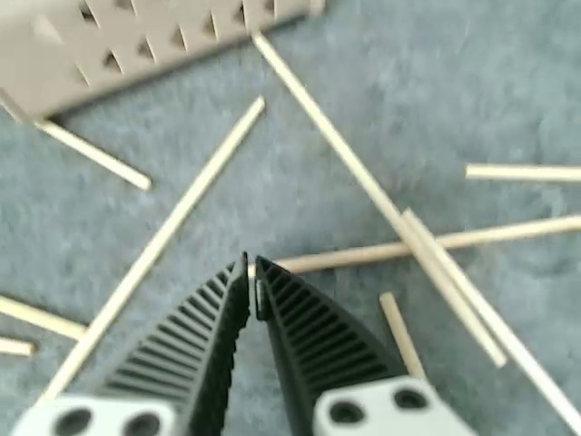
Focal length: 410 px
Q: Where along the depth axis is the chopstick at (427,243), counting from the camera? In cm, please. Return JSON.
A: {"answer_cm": 17.7}
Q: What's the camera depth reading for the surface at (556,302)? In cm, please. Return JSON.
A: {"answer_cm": 17.0}
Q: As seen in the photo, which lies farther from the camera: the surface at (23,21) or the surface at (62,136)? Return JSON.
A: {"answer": "surface at (62,136)"}
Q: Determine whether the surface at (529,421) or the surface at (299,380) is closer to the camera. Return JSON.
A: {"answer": "surface at (299,380)"}
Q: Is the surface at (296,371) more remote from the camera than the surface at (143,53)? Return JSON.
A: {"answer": false}
